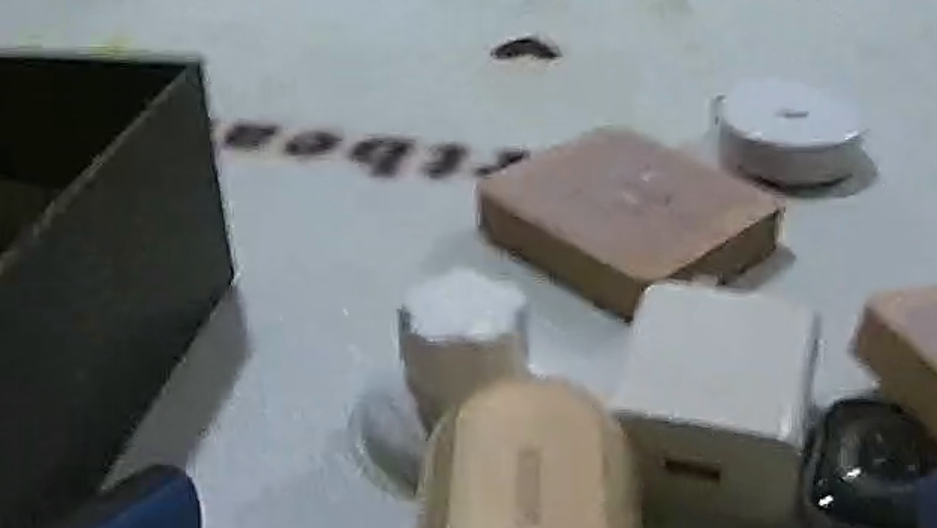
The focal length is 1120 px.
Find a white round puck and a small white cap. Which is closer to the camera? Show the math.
White round puck: at (795, 134), depth ≈ 36.0 cm
Small white cap: at (465, 344), depth ≈ 23.4 cm
Compare the depths: 23.4 < 36.0
Closer: small white cap
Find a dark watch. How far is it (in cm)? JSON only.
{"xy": [862, 471], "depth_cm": 22.9}
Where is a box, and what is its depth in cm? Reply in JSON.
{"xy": [98, 239], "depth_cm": 22.8}
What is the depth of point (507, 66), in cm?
44.3
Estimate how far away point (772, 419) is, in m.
0.224
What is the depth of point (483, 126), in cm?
39.6
